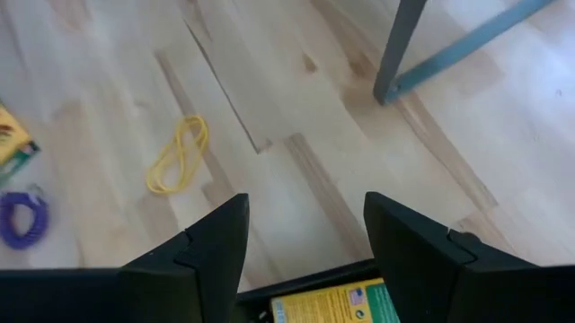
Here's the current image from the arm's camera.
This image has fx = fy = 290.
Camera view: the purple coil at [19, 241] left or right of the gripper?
Left.
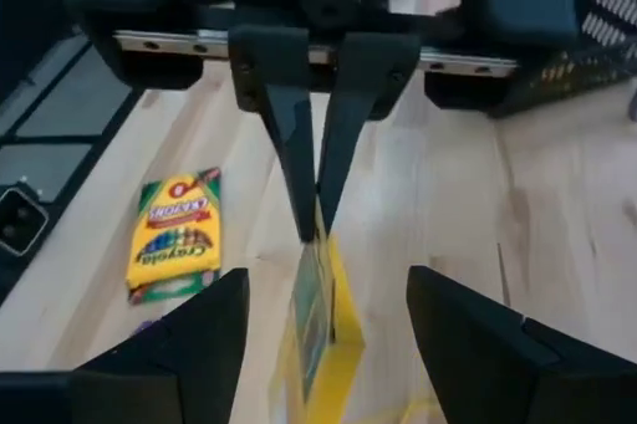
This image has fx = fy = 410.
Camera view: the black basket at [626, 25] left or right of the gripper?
Right.
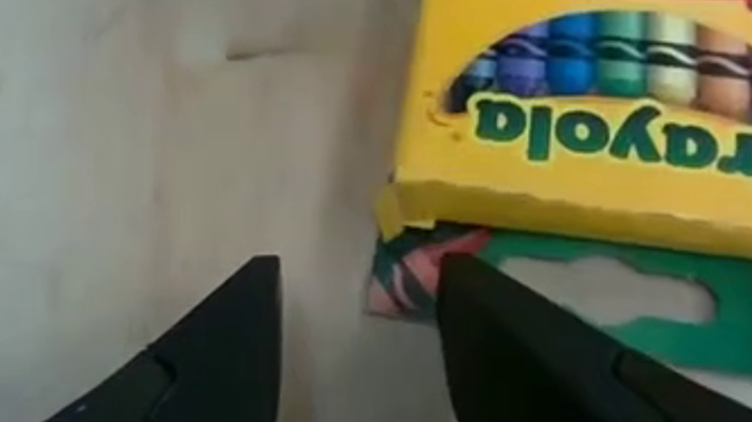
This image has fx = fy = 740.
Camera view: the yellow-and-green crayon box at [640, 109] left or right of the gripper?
Right.
